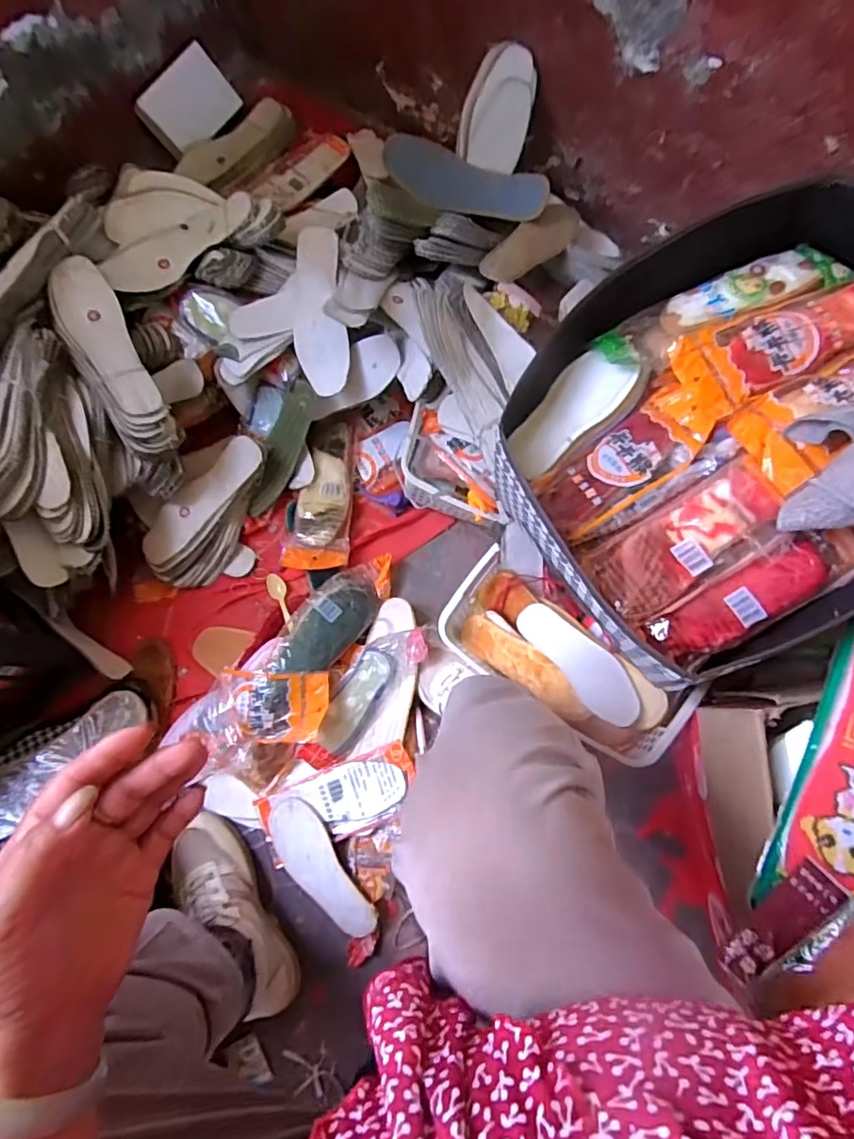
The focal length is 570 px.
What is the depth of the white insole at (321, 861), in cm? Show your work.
Edge pixels: (275, 799), (361, 939)
Real size ~ 20.3 cm
Size in the image = sqrt((361 - 275)**2 + (939 - 799)**2) = 164 px
Distance = focal length * real size / size in the image = 570 * 20.3 / 164 = 70.6 cm
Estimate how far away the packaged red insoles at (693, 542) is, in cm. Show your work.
Edge pixels: (603, 595), (775, 490)
Real size ~ 18.5 cm
Size in the image = sqrt((775 - 603)**2 + (595 - 490)**2) = 202 px
Distance = focal length * real size / size in the image = 570 * 18.5 / 202 = 52.2 cm
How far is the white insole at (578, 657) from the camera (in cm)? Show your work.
Edge pixels: (528, 605), (633, 726)
Real size ~ 19.2 cm
Size in the image = sqrt((633 - 528)**2 + (726 - 605)**2) = 160 px
Distance = focal length * real size / size in the image = 570 * 19.2 / 160 = 68.4 cm
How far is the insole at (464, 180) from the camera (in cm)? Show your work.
Edge pixels: (382, 153), (547, 203)
Real size ~ 24.3 cm
Size in the image = sqrt((547 - 382)**2 + (203 - 153)**2) = 172 px
Distance = focal length * real size / size in the image = 570 * 24.3 / 172 = 80.5 cm
